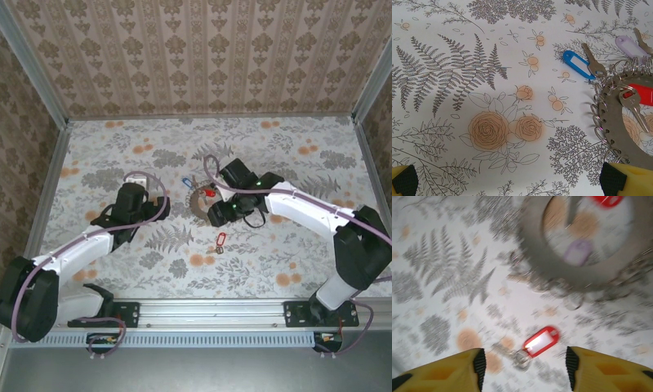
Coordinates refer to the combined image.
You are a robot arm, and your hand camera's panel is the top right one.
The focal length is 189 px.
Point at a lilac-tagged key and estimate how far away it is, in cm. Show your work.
Position in the image: (631, 45)
Opposite edges: (617, 36), (642, 59)
Apparent size = √((642 − 617)² + (59 − 36)²) = 34 px
Physical size ≈ 4.4 cm
Distance = focal length × physical size / apparent size = 189 × 4.4 / 34 = 24.5 cm
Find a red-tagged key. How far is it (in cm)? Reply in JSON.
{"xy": [642, 93], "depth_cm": 22.2}
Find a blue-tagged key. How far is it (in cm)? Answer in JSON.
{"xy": [576, 64], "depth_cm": 23.1}
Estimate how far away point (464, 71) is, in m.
0.209
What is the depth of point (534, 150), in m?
0.186
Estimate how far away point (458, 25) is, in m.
0.231
